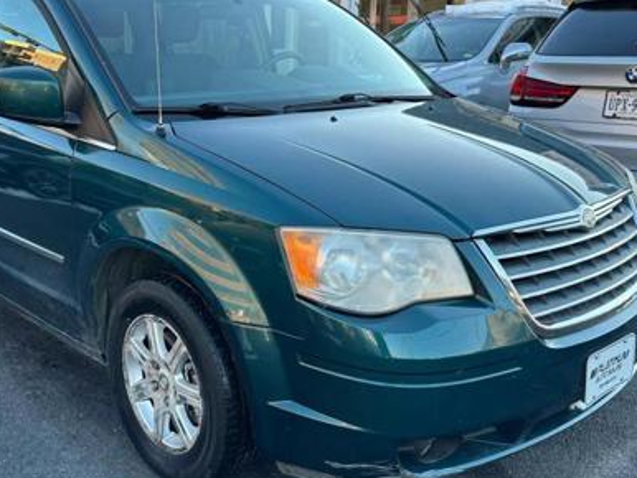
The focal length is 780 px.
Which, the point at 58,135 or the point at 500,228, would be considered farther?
the point at 58,135

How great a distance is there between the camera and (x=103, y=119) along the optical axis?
106 inches

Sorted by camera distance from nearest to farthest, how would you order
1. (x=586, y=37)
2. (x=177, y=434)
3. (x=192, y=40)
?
(x=177, y=434) → (x=192, y=40) → (x=586, y=37)

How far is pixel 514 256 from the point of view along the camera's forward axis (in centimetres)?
228

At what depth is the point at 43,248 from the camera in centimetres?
303

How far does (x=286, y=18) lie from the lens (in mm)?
3607

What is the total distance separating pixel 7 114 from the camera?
2763mm

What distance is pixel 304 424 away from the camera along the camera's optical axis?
2.19 meters

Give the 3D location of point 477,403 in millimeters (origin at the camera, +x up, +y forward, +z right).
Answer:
(-442, 2149, 425)

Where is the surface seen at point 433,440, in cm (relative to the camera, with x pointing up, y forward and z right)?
(-56, 219, 31)

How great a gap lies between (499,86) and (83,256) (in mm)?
6013

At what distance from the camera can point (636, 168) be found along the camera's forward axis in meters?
4.82

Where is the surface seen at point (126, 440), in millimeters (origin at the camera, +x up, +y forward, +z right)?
(-777, 2959, -739)

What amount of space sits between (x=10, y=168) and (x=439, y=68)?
569cm

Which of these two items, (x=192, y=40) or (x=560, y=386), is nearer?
(x=560, y=386)

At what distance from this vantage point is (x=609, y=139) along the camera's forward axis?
4909 millimetres

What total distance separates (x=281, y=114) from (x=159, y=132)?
0.52 meters

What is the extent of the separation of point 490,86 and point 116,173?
19.7 feet

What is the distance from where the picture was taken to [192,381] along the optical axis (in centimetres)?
252

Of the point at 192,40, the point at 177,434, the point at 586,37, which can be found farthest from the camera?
the point at 586,37

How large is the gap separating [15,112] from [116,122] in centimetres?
39

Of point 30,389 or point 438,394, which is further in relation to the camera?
point 30,389

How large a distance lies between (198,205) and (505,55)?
418cm
